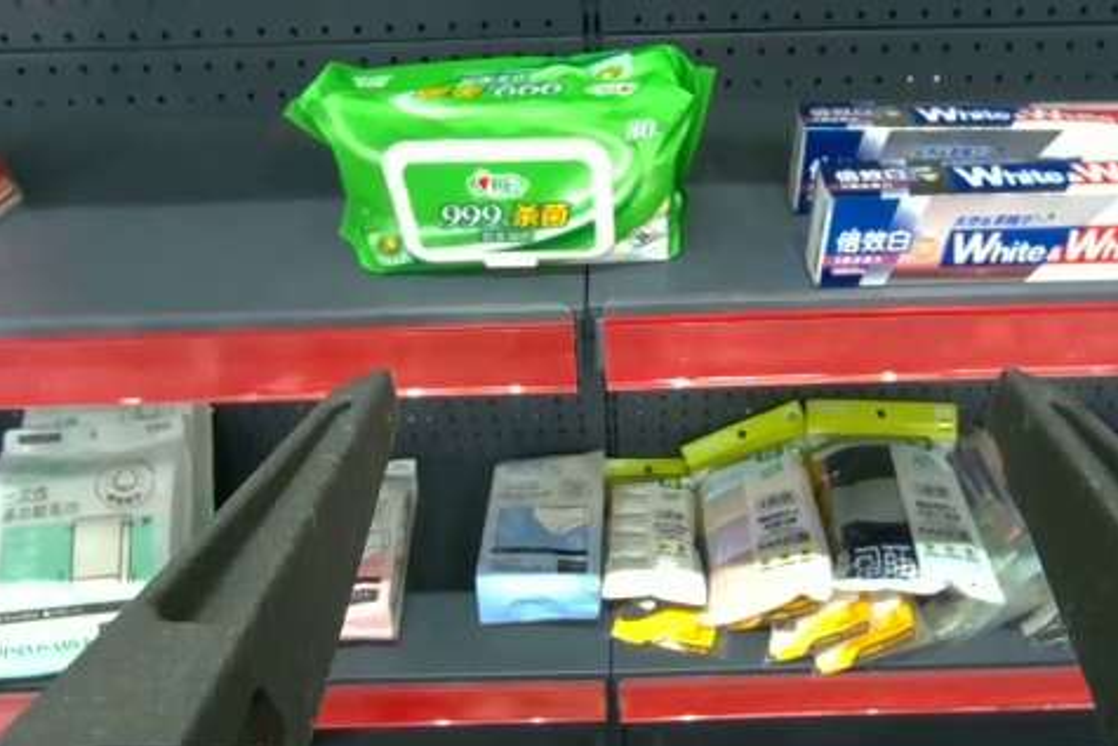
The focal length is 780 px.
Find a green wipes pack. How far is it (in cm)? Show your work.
Location: (509, 156)
Edge pixels: (499, 60), (510, 267)
Span in the image = √((510 - 499)² + (267 - 60)²) = 207 px
Physical span ≈ 11.0 cm
Depth = focal length · physical span / span in the image = 780 · 11.0 / 207 = 41.4 cm
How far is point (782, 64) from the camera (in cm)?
62.6
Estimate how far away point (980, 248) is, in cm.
41.8
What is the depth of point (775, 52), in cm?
62.0
